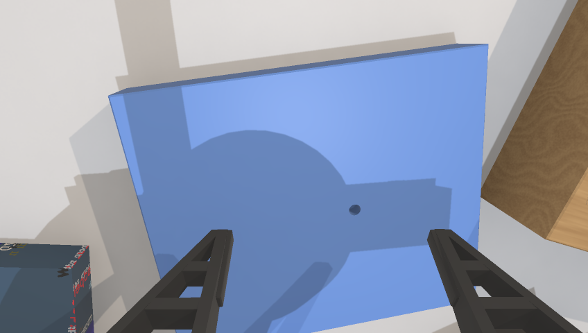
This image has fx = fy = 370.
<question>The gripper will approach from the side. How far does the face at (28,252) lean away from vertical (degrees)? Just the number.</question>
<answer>0</answer>
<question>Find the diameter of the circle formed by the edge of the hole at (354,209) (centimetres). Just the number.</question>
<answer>0.4</answer>
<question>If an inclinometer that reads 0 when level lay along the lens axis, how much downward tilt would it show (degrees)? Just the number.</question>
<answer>70</answer>
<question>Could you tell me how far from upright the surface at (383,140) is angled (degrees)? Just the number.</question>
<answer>90</answer>
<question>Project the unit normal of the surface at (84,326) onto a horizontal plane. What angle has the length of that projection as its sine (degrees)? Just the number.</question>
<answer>90</answer>
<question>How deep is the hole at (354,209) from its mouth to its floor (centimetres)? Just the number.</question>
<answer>0.5</answer>
